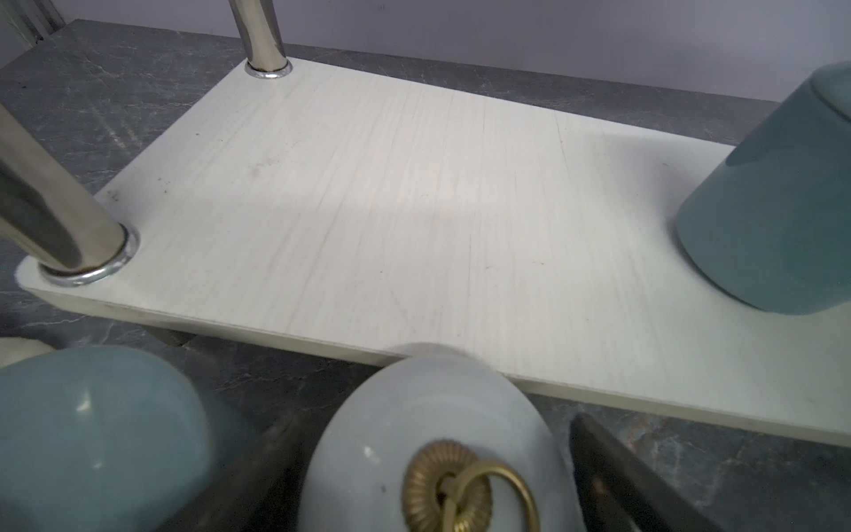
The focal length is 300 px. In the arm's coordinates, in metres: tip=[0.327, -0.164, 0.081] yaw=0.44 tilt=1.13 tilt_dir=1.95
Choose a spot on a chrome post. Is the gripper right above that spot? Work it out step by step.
Chrome post: pixel (267, 65)
Where the gripper would land: (427, 434)
Error right in the image ≈ -0.114 m
Error up in the image ≈ 0.206 m
Image right, in the arm's axes = (cos(yaw), sin(yaw)) = (cos(0.44), sin(0.44)) = (0.905, 0.426)
Image up, in the arm's axes = (-sin(yaw), cos(yaw)) = (-0.426, 0.905)
Move = error right × image right + error up × image up = -0.114 × (0.905, 0.426) + 0.206 × (-0.426, 0.905) = (-0.191, 0.138) m
Target = tip + move = (0.327, -0.164) + (-0.191, 0.138) = (0.136, -0.026) m
Distance to move = √((-0.191)² + 0.138²) = 0.236 m
Lined up (within 0.02 m)? 0.236 ≥ 0.02, so no
